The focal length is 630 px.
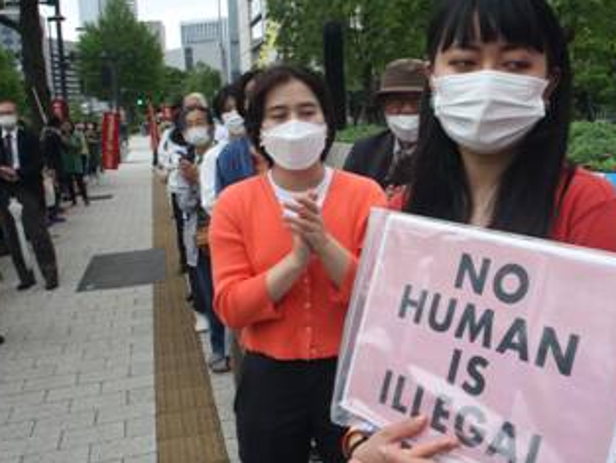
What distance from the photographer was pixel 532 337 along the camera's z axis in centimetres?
111

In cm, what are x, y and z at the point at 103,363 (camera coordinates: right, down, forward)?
(-171, 111, 557)

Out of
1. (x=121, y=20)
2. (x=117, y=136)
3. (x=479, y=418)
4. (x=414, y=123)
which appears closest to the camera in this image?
(x=479, y=418)

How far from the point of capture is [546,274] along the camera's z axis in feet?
3.62

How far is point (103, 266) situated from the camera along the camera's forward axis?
935 centimetres

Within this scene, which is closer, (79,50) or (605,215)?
(605,215)

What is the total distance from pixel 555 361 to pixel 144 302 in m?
6.79

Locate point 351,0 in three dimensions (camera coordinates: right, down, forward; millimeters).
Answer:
(907, -4671, 12616)

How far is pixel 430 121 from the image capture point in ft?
5.02

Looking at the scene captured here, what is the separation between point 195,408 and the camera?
449 centimetres

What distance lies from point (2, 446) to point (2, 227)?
18.8 ft

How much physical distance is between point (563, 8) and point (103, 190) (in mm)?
14895

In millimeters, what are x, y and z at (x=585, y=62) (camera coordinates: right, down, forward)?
(4693, -2857, 10137)

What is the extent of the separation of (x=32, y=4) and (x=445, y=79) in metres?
21.3

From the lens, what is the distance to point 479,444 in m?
1.15

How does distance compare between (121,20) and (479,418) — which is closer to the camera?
(479,418)

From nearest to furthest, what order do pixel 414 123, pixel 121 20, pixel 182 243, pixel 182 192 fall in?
pixel 414 123, pixel 182 192, pixel 182 243, pixel 121 20

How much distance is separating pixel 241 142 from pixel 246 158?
0.13 meters

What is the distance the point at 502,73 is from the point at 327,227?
877mm

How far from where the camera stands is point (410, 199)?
1509mm

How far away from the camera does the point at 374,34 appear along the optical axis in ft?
53.4

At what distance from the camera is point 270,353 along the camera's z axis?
2.01m
